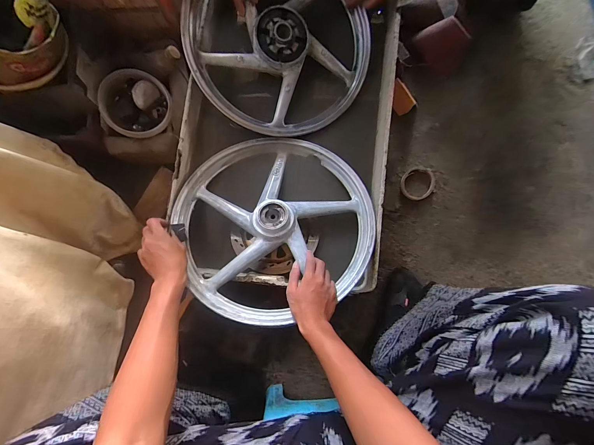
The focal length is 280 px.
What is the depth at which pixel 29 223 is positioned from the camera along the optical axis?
1.673 feet

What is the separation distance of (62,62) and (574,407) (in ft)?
3.10

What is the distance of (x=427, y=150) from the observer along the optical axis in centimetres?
75.5

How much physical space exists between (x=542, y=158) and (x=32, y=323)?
1068mm

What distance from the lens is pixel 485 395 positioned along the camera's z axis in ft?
1.08

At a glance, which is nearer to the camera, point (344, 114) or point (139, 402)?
point (139, 402)

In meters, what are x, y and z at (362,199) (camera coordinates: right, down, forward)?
(0.150, -0.053, 0.643)

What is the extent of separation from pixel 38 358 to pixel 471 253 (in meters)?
0.88

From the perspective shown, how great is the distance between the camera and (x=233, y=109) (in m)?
0.67

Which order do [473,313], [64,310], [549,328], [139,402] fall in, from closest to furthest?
[549,328] < [139,402] < [473,313] < [64,310]

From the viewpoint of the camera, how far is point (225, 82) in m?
0.81

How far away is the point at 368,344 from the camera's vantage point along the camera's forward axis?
64.8 cm

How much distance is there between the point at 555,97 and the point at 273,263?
0.81m

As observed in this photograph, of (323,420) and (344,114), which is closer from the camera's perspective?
(323,420)

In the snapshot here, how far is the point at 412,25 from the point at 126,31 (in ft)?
2.43

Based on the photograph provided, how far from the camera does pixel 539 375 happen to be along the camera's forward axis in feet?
0.96

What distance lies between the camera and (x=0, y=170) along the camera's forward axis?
446 millimetres

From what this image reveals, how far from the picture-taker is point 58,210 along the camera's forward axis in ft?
1.78

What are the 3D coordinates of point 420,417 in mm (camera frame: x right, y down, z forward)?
(170, 268, 384)

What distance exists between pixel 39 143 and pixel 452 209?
932mm

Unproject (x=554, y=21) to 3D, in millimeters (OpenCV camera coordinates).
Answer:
(694, -542, 750)

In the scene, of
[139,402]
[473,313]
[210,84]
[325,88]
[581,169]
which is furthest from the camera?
[325,88]
